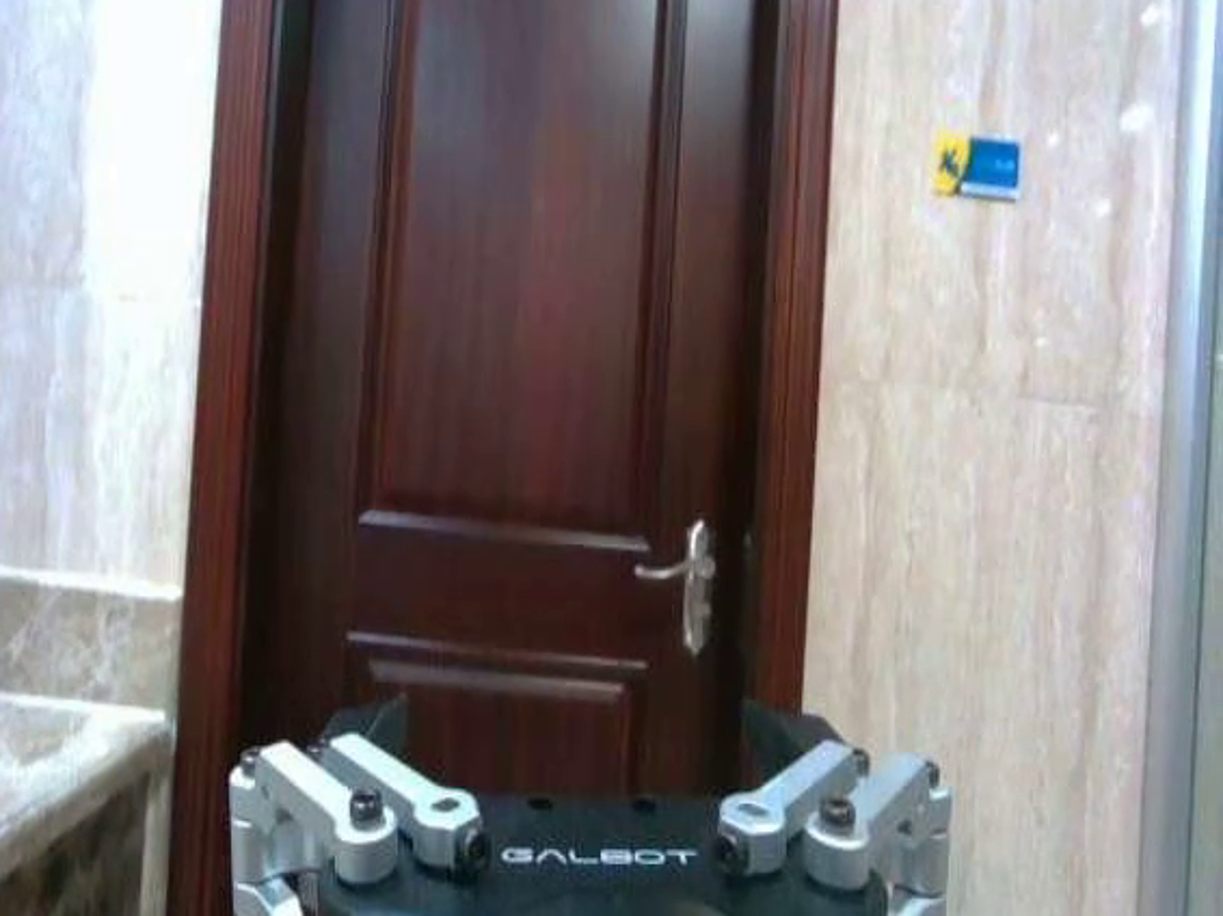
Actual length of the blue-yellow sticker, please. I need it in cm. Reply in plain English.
About 12.0 cm.
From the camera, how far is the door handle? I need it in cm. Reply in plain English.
Depth: 104.5 cm.
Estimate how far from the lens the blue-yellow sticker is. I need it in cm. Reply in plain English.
About 99.2 cm.
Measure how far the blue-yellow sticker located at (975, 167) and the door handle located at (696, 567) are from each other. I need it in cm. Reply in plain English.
Approximately 58.0 cm.
